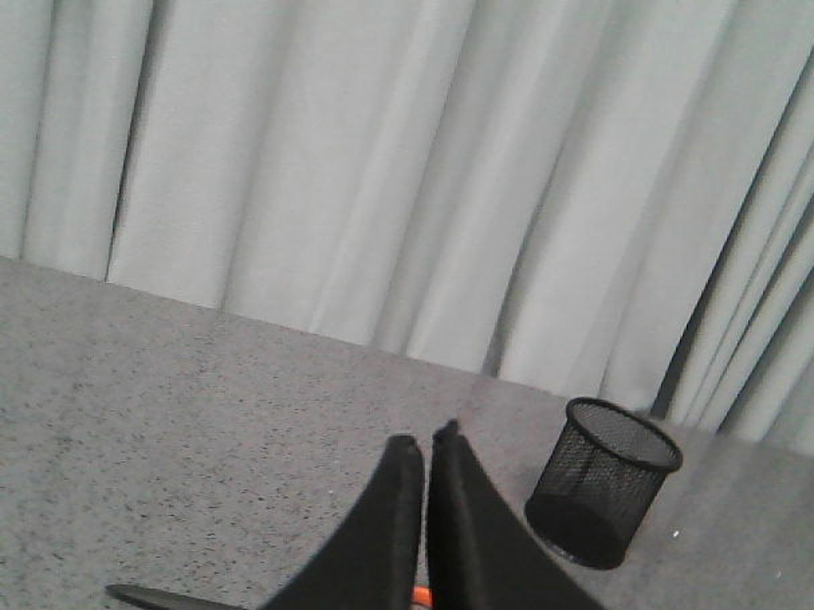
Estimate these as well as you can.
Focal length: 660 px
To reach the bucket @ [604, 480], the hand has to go right.
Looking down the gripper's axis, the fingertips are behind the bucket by 29.4 cm.
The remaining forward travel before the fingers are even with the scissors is 15.8 cm.
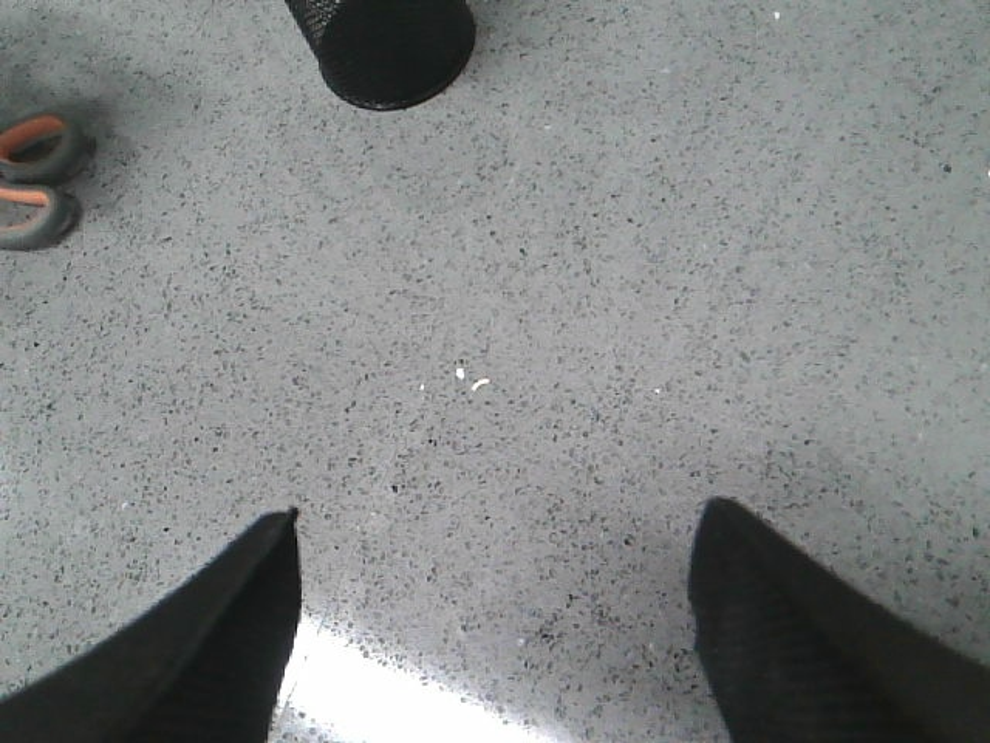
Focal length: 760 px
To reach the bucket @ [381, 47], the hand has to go left.
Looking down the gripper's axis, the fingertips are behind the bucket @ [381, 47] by 29.6 cm.
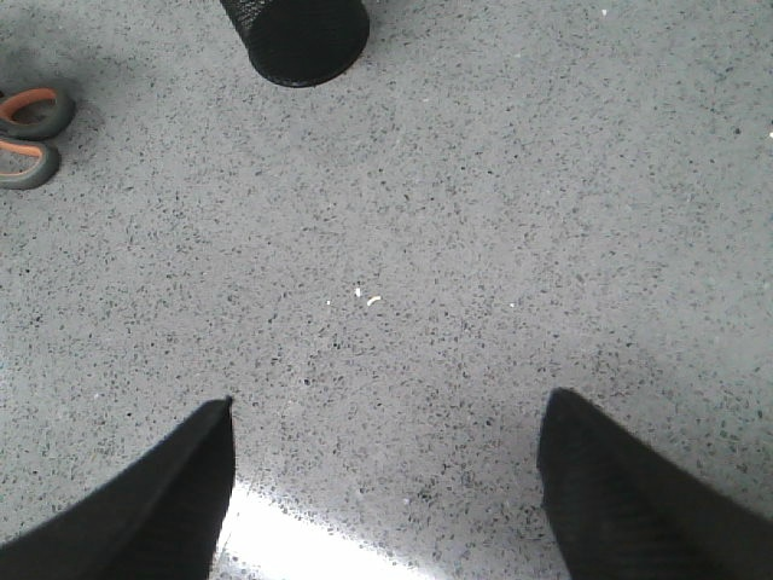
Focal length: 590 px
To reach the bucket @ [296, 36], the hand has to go left.
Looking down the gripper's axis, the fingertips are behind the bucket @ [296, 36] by 30.0 cm.
